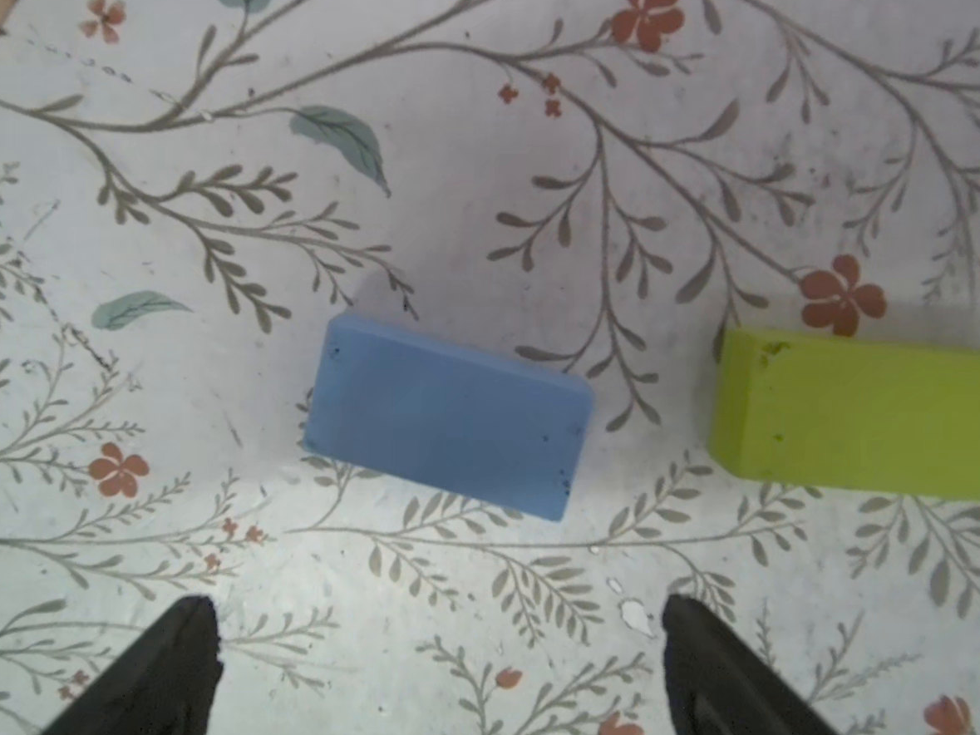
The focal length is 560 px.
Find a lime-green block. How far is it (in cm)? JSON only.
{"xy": [875, 411], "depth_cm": 11.8}
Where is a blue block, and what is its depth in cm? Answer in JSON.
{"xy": [447, 411], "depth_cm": 12.1}
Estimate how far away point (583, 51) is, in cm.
12.7
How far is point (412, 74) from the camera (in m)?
0.129
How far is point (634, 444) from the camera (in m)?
0.136
